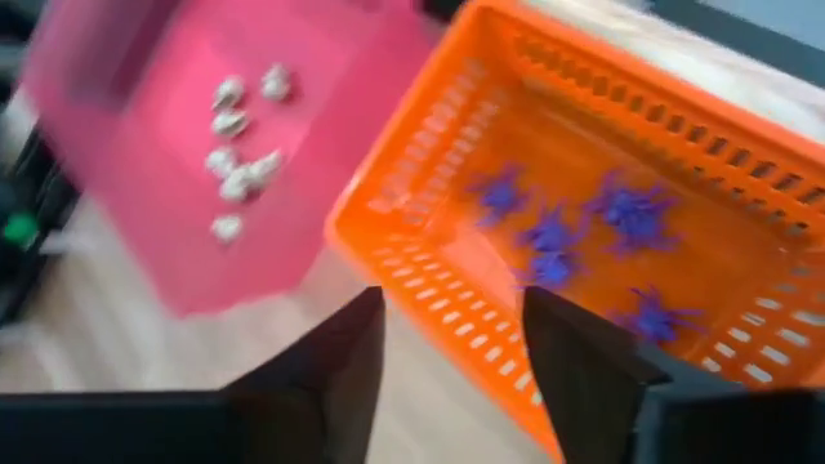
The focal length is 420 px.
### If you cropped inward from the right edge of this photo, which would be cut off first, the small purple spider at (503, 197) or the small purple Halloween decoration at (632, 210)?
the small purple Halloween decoration

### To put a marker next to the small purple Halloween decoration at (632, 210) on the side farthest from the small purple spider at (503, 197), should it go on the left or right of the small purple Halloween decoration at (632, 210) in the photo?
right

